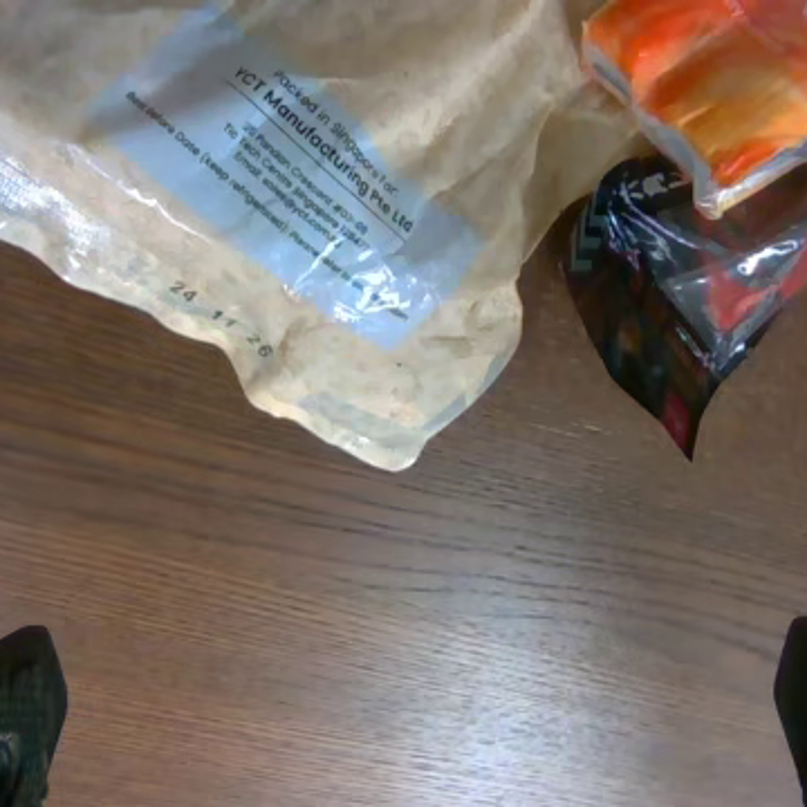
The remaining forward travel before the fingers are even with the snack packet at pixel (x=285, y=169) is 70 millimeters.
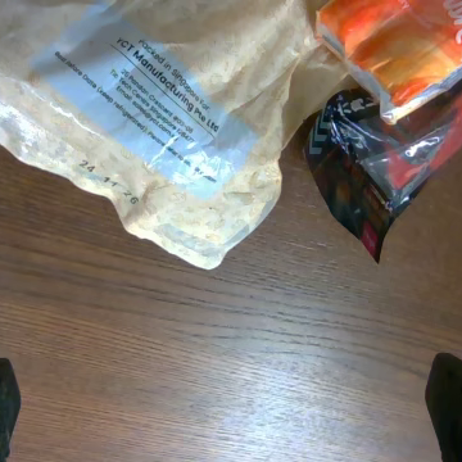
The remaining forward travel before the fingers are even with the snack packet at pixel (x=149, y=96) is 70 millimeters.
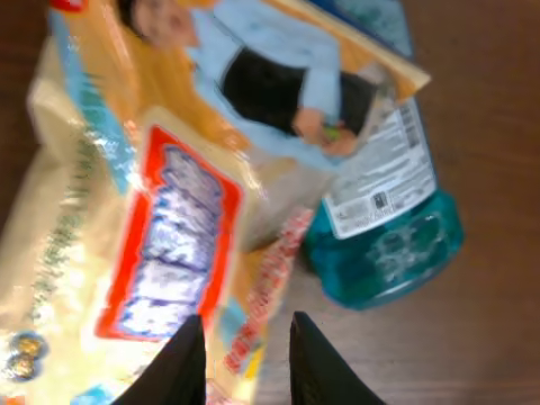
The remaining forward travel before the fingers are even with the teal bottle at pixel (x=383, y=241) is 70 millimeters.
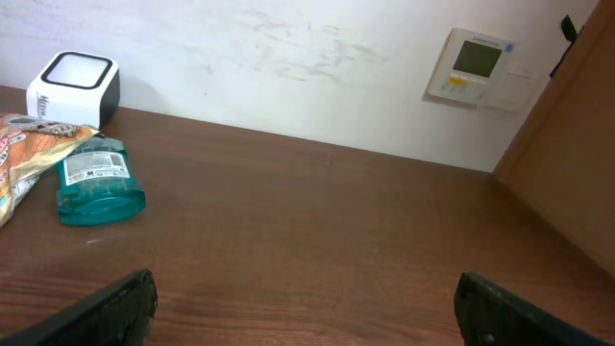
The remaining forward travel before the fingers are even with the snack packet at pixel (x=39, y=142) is 224 millimeters.
